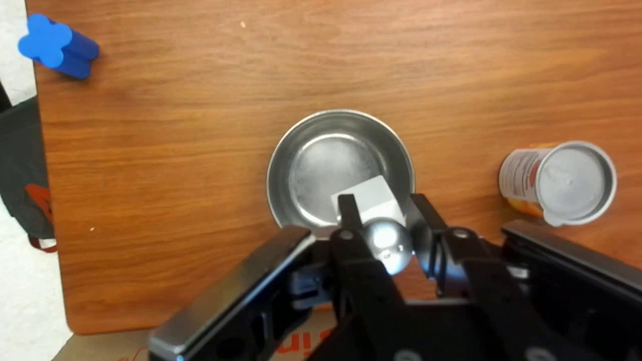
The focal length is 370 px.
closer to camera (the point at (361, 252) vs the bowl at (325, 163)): point at (361, 252)
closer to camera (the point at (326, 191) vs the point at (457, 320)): point at (457, 320)
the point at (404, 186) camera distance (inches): 12.0
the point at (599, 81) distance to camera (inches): 13.7
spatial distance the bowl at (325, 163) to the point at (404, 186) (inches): 2.9
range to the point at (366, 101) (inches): 13.4
